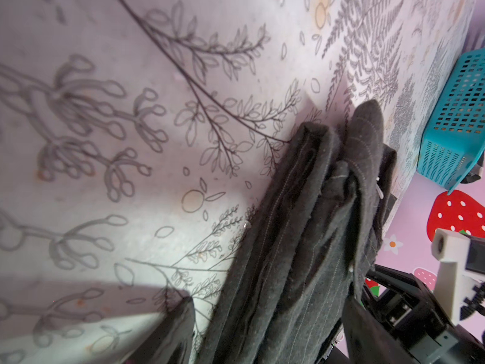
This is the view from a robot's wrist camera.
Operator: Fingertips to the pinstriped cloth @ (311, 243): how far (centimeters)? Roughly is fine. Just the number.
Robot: 3
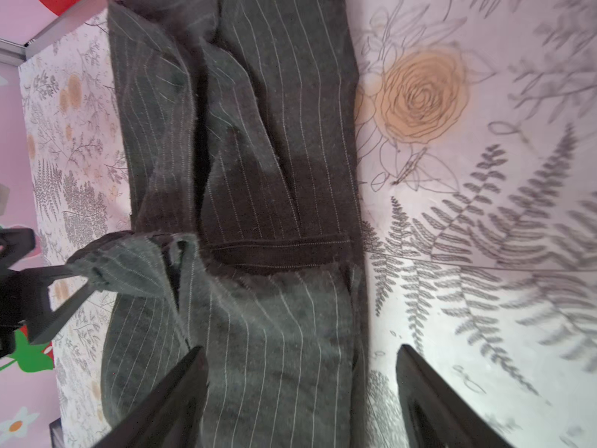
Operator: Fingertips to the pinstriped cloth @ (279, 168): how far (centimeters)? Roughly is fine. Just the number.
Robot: 9
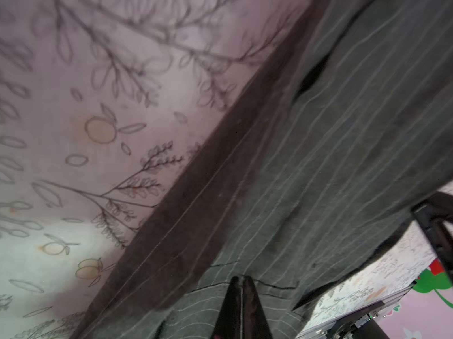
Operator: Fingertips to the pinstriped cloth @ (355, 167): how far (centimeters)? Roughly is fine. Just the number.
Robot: 8
